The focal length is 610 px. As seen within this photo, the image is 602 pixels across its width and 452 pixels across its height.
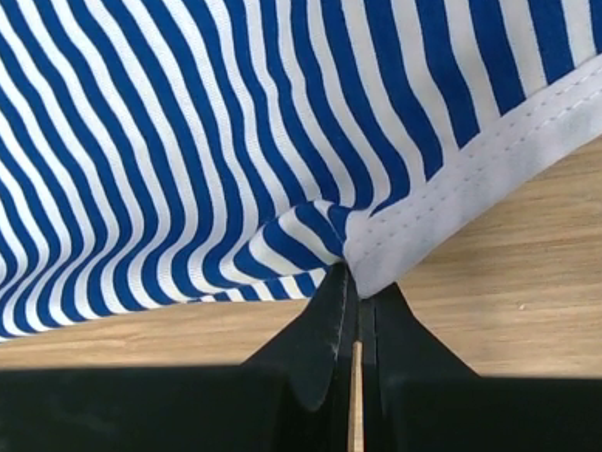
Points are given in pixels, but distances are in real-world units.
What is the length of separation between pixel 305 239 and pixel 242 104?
35mm

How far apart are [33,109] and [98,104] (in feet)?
0.066

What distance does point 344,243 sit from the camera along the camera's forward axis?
0.138 m

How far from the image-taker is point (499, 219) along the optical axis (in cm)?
13.8

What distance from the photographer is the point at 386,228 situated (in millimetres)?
131

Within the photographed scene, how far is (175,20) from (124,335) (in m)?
0.104

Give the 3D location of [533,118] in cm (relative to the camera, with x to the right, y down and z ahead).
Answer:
(4.7, -2.2, 11.7)

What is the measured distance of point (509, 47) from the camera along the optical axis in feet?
0.379

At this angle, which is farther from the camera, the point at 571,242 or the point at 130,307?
the point at 130,307

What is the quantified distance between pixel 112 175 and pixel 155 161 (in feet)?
0.048

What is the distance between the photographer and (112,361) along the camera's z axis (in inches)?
8.15

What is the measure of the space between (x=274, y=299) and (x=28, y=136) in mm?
78

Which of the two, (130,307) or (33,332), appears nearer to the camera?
(130,307)

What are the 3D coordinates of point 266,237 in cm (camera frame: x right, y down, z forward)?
(-0.8, 0.3, 15.2)

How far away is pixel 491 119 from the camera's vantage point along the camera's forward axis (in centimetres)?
12.3

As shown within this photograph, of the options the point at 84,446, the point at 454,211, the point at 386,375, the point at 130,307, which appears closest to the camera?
the point at 84,446

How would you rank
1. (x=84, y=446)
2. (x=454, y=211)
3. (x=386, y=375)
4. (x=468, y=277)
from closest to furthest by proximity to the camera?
(x=84, y=446) → (x=386, y=375) → (x=454, y=211) → (x=468, y=277)

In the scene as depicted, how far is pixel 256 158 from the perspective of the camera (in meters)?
0.149

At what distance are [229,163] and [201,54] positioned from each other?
2.7 cm

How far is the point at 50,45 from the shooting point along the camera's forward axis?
153 mm

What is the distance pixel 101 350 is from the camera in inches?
8.13

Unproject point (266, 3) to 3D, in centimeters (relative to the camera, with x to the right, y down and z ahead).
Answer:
(-0.7, -4.8, 13.0)

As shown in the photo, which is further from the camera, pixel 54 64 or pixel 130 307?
pixel 130 307
